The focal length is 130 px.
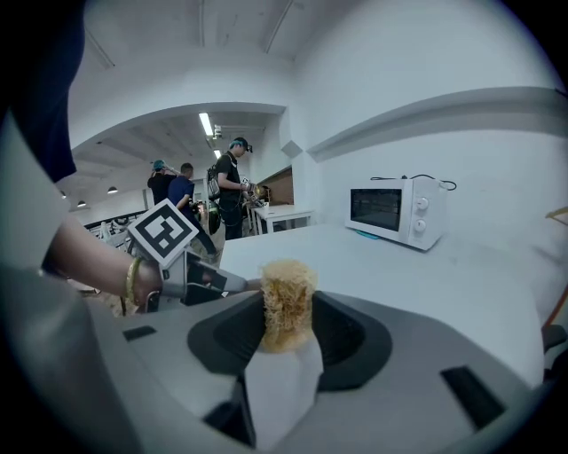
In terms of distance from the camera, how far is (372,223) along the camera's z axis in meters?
0.547

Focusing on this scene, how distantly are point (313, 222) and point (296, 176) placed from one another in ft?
2.407

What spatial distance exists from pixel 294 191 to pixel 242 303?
6.443ft

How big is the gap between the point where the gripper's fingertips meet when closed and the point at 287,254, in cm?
37.9

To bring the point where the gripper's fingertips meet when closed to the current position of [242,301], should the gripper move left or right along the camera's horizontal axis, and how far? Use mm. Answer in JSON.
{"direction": "left", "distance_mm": 26}

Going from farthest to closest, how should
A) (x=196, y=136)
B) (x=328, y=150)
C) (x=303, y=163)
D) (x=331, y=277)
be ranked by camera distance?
(x=196, y=136) > (x=303, y=163) > (x=328, y=150) > (x=331, y=277)

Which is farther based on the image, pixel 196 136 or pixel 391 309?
pixel 196 136

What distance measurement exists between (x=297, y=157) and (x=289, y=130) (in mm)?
365

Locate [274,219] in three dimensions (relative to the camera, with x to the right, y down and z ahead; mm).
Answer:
(-141, -65, 1319)

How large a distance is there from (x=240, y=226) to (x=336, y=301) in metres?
1.387

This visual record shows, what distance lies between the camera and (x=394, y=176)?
2.556ft

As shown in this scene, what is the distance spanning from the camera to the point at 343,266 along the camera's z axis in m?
0.370

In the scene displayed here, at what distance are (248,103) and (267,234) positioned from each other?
5.487 feet

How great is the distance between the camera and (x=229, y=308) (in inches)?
2.81

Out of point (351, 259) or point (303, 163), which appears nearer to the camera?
point (351, 259)

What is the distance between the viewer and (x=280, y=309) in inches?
3.86

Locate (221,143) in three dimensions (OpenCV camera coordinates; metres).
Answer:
(-2.263, -2.779, 3.803)

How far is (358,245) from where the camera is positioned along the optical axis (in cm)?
49.5

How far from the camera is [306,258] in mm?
437

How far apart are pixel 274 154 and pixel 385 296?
320.0cm

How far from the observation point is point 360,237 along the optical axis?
22.48 inches

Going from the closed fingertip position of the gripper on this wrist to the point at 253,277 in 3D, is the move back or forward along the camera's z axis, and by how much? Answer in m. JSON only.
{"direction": "forward", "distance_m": 0.246}

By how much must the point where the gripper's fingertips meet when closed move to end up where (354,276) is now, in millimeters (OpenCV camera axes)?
(178, 78, 212)

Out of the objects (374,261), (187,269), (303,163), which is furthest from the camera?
(303,163)

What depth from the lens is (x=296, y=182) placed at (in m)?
1.837

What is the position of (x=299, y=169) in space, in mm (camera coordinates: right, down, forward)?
(141, -752, 1711)

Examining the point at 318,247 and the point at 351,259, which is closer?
the point at 351,259
